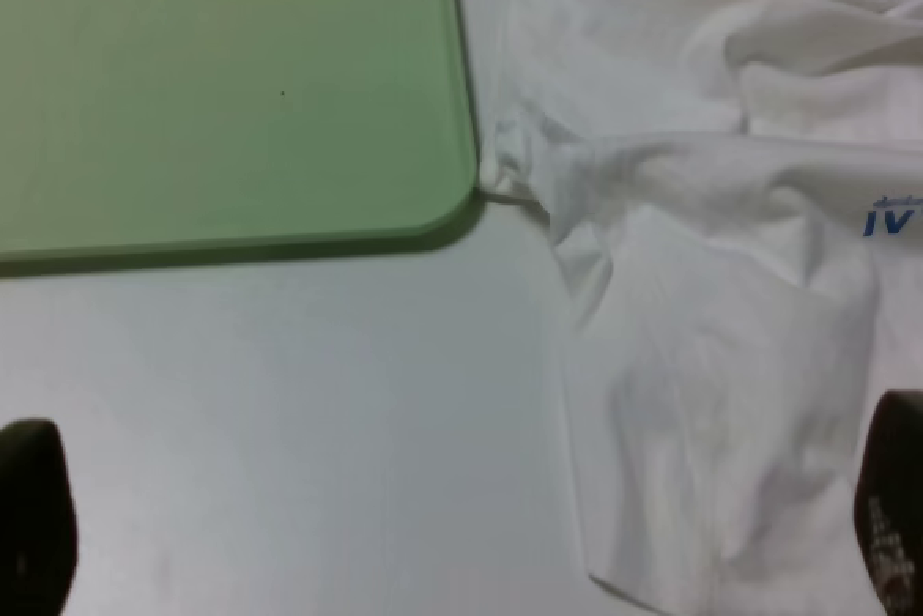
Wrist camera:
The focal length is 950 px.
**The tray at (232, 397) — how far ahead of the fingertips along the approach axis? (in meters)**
0.234

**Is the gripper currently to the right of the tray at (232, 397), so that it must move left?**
Yep.

